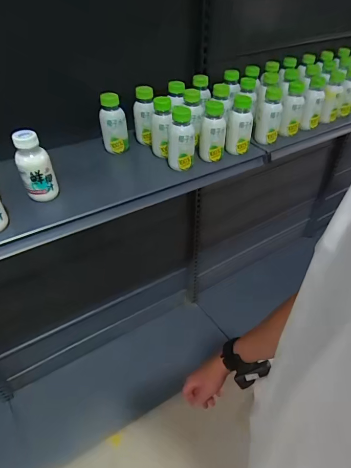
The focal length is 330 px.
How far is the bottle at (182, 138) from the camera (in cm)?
72.2
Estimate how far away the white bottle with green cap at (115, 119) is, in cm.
77.0
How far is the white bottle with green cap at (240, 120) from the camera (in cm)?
79.4
